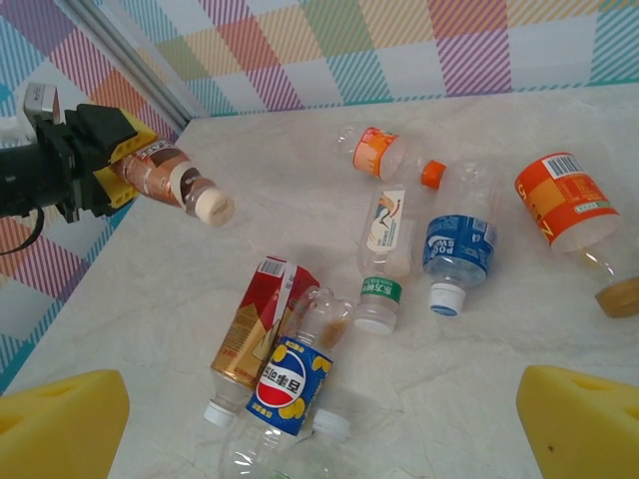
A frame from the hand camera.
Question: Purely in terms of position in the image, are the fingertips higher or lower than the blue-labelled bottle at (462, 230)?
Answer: lower

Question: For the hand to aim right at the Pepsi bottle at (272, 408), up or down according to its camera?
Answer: down

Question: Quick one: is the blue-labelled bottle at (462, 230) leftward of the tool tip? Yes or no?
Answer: no

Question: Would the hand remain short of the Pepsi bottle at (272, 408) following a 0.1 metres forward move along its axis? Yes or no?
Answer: yes

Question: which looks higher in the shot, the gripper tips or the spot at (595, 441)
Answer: the gripper tips

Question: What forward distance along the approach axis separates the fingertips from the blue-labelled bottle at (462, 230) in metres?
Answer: 0.265 metres

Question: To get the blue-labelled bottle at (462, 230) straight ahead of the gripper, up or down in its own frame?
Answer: down

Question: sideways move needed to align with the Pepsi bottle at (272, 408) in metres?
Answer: left 0.041 metres

